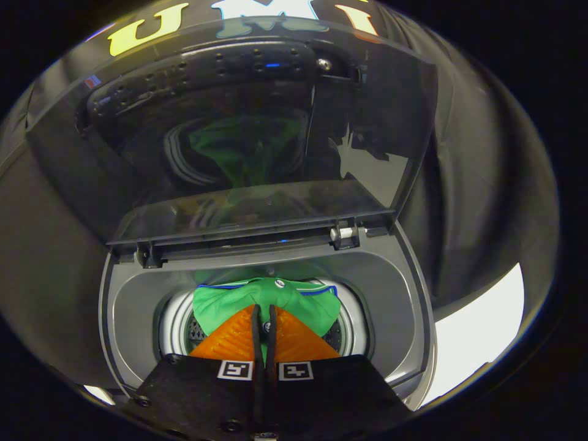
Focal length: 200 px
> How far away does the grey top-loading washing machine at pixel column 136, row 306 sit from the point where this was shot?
Around 16.0 centimetres.
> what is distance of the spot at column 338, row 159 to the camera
16.2 centimetres.
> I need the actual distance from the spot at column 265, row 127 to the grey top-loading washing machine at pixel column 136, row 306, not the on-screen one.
I'd say 26.7 centimetres.
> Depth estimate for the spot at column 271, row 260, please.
It's about 18.3 centimetres away.
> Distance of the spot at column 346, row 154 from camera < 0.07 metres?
nope
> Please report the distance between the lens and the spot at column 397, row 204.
Around 19.8 centimetres.
